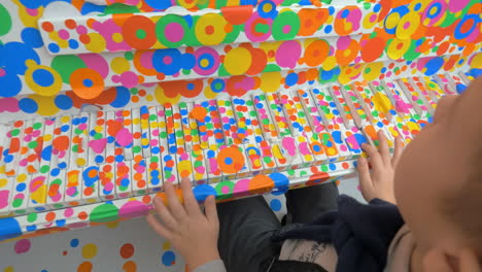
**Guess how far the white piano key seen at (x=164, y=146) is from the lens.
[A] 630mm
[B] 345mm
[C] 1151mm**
[A]

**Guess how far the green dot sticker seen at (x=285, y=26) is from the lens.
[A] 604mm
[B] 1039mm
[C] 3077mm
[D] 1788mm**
[A]

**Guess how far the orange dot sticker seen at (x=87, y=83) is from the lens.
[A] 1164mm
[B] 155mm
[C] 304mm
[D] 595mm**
[D]

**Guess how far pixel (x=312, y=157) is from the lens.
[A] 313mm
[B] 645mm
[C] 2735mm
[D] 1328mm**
[B]

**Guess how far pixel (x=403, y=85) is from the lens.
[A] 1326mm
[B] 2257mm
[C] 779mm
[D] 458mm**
[C]

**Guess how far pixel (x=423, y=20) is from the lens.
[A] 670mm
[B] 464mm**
[A]

